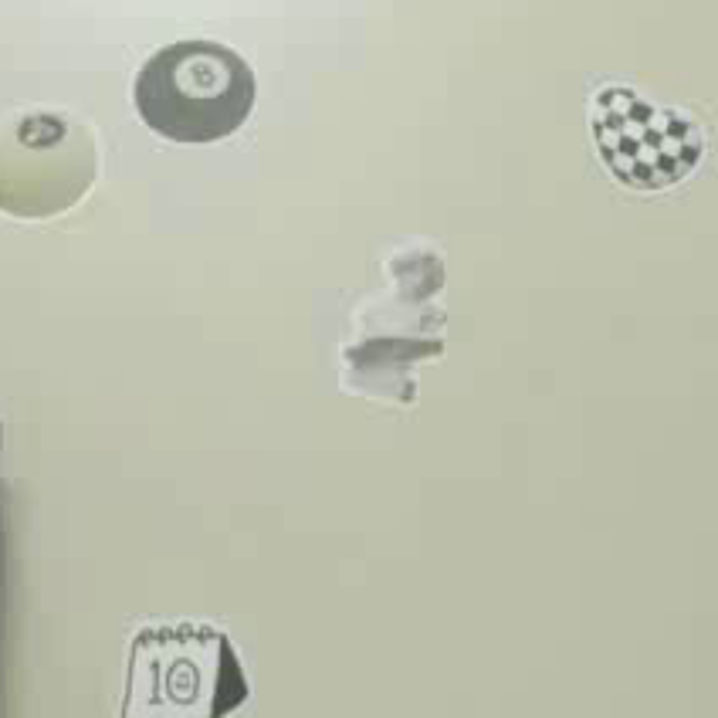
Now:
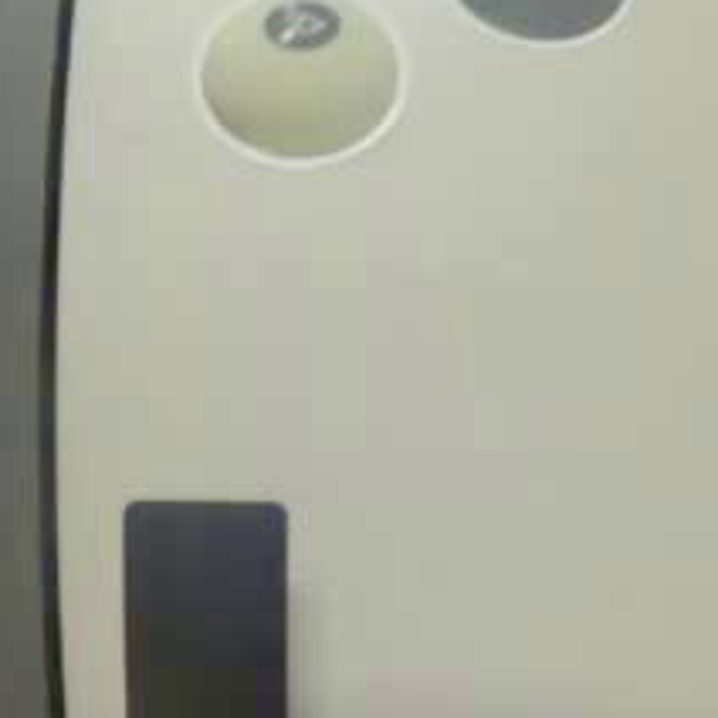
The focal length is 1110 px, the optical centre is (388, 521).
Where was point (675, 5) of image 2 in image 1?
[291, 113]
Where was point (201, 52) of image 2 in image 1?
out of view
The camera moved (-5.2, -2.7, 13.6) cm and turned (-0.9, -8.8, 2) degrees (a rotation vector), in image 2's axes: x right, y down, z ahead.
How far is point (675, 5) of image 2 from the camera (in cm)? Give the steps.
Match in image 1: (291, 113)
Lens distortion: too large to triangulate
Depth by eye ≈ 22.8 cm
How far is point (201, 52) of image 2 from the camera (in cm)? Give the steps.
Match in image 1: out of view, so can't triangulate
Depth by eye ≈ 23.0 cm
